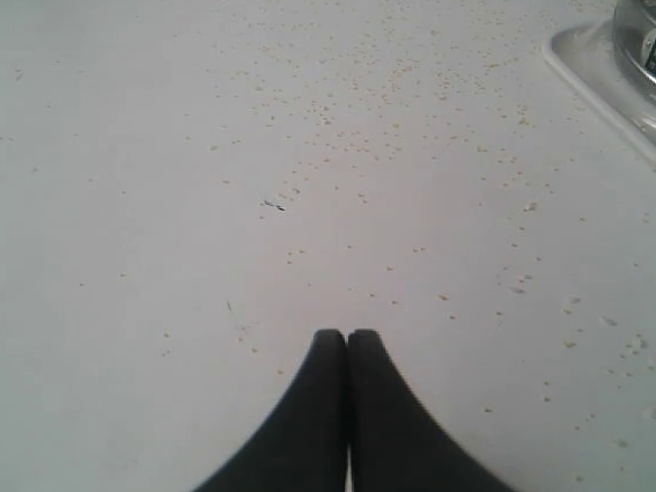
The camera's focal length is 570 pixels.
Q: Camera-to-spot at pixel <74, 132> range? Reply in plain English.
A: Approximately 37.8 cm.
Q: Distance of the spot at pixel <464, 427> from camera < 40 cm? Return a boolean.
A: True
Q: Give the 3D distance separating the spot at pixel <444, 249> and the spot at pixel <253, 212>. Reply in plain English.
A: Close to 10.6 cm.
